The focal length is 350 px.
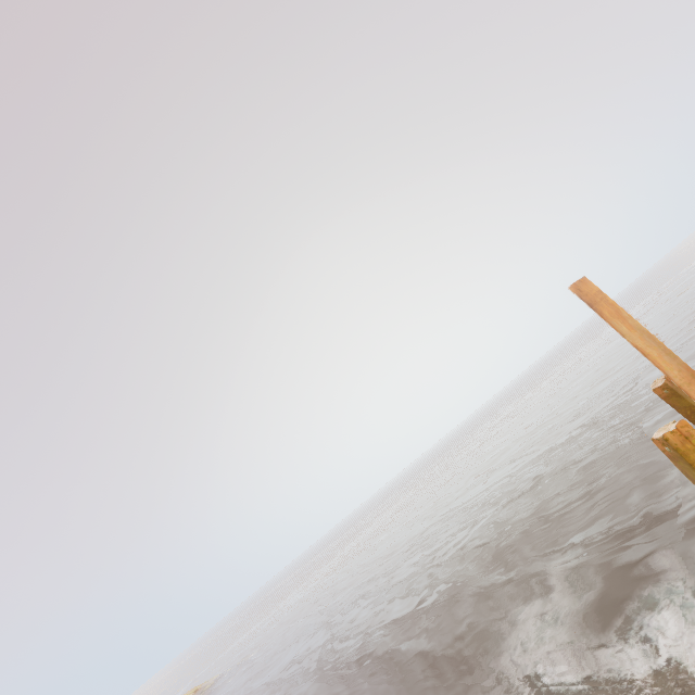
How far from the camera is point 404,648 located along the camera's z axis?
14.5 metres

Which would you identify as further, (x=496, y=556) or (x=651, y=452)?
(x=496, y=556)

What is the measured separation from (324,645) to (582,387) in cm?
3618

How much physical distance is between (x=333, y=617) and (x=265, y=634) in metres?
29.7

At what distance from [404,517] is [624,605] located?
48.1 meters

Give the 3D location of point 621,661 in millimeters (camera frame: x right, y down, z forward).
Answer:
(5425, 6220, 6875)

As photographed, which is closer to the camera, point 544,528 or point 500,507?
point 544,528

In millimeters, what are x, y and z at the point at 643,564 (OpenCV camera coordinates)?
(7624, 5582, 8953)

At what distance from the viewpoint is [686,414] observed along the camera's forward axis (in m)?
8.28

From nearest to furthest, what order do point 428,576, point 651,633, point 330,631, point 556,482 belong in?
1. point 651,633
2. point 556,482
3. point 428,576
4. point 330,631

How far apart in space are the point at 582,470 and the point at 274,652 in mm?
34125

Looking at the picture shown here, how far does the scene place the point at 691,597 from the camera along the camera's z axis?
7172mm

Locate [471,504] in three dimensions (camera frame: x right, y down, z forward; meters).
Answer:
(10.15, 12.81, 28.36)

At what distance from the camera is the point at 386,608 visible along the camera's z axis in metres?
20.8

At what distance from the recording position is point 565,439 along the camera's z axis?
992 inches

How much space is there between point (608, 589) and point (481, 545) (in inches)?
408

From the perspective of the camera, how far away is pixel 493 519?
822 inches

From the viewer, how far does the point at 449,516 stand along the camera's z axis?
3059cm

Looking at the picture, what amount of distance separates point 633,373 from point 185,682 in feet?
335

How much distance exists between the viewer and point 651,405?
18625mm

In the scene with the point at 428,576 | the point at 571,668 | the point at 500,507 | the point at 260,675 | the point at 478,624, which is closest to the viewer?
the point at 571,668

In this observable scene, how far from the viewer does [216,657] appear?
239ft

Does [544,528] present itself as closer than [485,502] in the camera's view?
Yes
